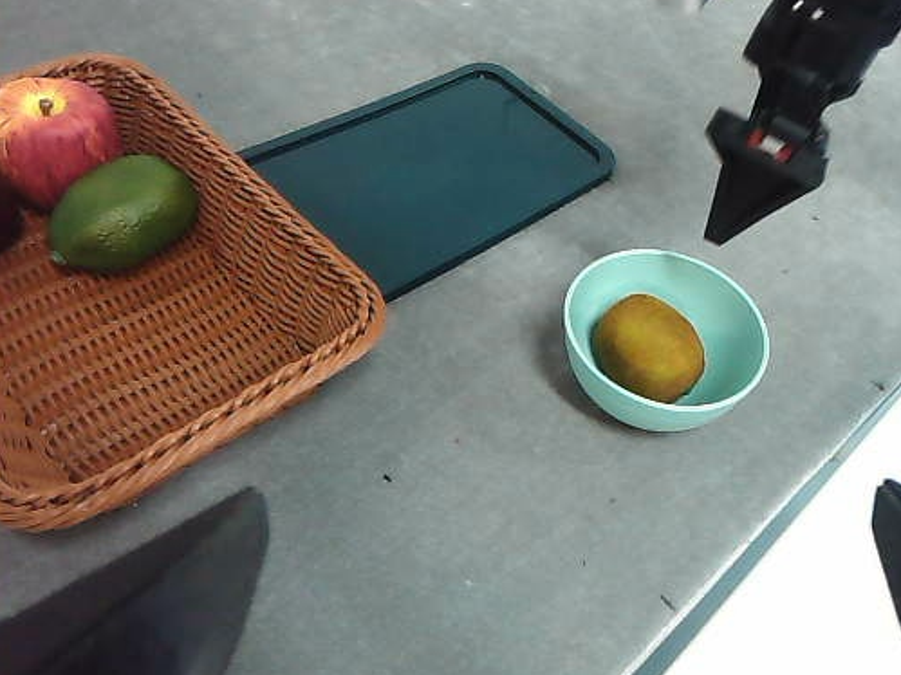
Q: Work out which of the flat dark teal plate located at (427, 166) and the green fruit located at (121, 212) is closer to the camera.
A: green fruit
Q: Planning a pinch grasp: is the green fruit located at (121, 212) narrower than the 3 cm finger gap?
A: No.
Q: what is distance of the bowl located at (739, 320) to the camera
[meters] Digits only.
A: 0.497
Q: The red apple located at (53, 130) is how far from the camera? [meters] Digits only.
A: 0.448
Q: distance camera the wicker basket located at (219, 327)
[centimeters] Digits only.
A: 46.1
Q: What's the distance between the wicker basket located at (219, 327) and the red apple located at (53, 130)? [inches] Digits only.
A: 5.4
